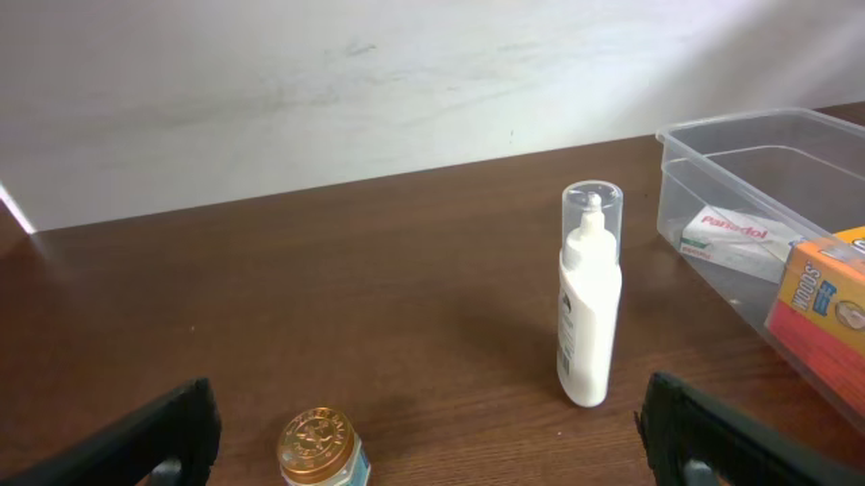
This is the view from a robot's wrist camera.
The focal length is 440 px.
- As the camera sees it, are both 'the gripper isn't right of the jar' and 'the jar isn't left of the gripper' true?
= no
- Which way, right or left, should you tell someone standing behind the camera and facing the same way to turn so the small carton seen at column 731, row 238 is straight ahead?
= right
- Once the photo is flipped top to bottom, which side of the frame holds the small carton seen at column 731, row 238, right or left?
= right
